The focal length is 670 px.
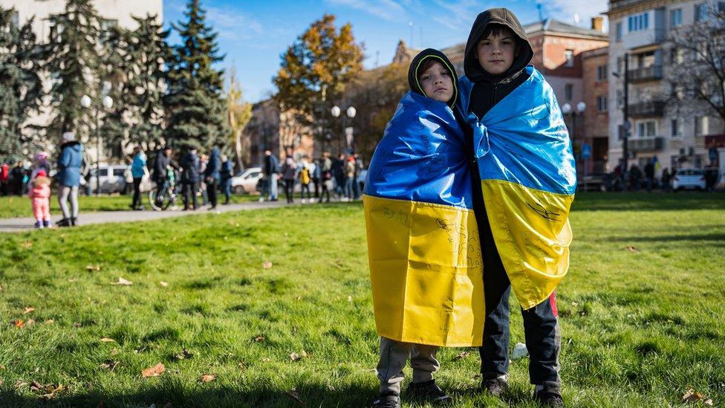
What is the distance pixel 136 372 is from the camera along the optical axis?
4.12m

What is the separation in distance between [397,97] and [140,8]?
906 inches

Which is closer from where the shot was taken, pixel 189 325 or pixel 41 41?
pixel 189 325

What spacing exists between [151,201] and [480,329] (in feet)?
59.8

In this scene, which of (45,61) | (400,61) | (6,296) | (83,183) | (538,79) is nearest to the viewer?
(538,79)

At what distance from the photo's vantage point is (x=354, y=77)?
5084cm

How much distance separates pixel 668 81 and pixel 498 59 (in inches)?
1825

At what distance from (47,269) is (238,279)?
2570mm

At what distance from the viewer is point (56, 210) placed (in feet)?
64.0

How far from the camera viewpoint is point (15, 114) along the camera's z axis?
138ft

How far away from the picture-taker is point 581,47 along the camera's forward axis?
2453 inches

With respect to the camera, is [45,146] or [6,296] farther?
[45,146]

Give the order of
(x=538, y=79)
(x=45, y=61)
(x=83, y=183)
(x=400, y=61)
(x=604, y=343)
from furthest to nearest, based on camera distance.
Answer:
(x=400, y=61) > (x=45, y=61) > (x=83, y=183) > (x=604, y=343) > (x=538, y=79)

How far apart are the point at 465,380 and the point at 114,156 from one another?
151 ft

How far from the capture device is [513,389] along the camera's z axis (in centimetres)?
371

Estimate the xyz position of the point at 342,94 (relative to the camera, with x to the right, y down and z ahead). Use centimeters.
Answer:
(-154, -854, 5247)

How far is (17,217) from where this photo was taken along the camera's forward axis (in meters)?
16.9

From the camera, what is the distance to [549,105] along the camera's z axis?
3391 millimetres

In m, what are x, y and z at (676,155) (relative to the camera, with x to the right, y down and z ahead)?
(24.36, -3.75, 52.06)

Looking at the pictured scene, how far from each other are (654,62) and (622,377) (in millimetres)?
55957

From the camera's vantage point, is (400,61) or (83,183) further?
(400,61)

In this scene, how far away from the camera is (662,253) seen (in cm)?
964

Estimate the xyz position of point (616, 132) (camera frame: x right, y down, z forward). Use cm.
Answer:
(2126, -598, 5622)
